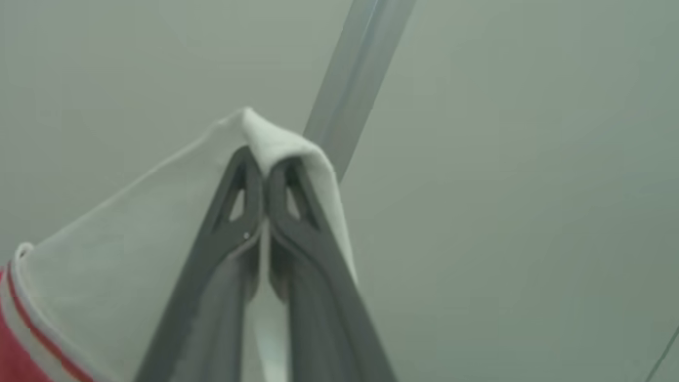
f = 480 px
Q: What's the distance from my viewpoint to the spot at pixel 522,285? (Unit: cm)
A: Roughly 74.3 centimeters
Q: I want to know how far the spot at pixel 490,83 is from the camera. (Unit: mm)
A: Roughly 579 millimeters
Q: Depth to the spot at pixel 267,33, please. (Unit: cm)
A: Roughly 45.0 centimeters
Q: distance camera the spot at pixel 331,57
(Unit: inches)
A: Roughly 19.4 inches
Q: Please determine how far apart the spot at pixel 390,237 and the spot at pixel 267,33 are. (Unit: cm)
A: Roughly 29.9 centimeters
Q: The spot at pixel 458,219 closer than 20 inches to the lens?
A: Nope
